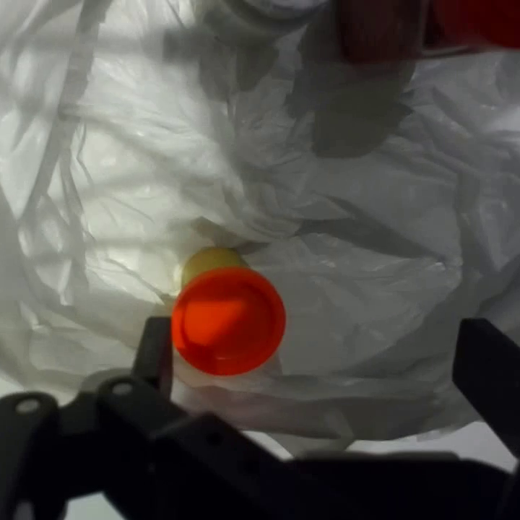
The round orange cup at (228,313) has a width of 49 millimetres.
